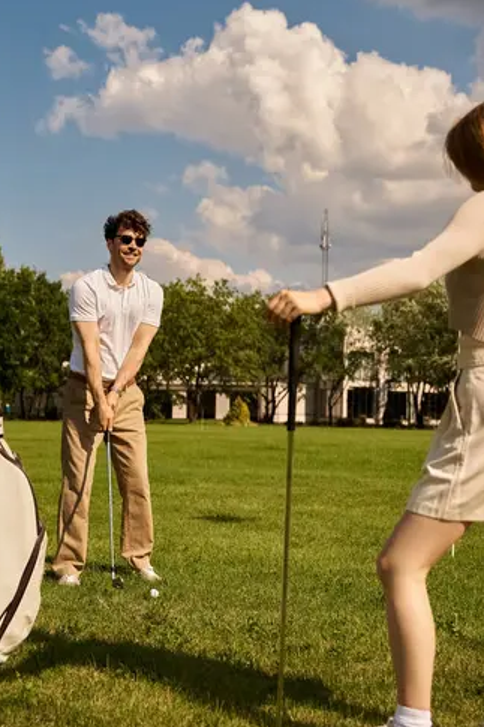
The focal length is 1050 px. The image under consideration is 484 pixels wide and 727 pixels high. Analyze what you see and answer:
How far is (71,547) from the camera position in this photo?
827 centimetres

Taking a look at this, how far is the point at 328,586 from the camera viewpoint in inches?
336

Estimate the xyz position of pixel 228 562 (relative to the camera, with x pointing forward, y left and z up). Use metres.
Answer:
(9.80, 0.13, -1.87)

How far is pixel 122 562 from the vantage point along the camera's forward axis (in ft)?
31.5

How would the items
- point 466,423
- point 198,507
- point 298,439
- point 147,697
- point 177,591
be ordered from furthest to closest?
point 298,439
point 198,507
point 177,591
point 147,697
point 466,423

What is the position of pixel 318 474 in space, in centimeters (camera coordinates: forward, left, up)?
(2189, -160, -232)

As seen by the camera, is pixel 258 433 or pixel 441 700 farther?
pixel 258 433

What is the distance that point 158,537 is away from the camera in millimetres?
11506

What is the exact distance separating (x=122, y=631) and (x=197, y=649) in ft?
2.10

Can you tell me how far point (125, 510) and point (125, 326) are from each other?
5.07ft

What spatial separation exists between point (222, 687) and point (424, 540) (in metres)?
1.74

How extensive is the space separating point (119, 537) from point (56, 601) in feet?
14.6

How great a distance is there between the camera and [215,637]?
631 centimetres

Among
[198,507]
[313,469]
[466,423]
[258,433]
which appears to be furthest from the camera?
[258,433]

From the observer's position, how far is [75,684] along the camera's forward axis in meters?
5.15

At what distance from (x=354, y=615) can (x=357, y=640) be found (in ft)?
2.86

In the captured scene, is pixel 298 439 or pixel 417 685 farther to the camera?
pixel 298 439

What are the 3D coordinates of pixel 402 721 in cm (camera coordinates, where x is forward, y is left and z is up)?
(405, -62, -139)

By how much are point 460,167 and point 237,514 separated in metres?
10.5

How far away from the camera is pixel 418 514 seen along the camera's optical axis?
3964 millimetres

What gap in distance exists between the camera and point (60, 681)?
5201 mm

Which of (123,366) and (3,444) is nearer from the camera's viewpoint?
(3,444)

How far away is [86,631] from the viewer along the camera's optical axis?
20.9 ft
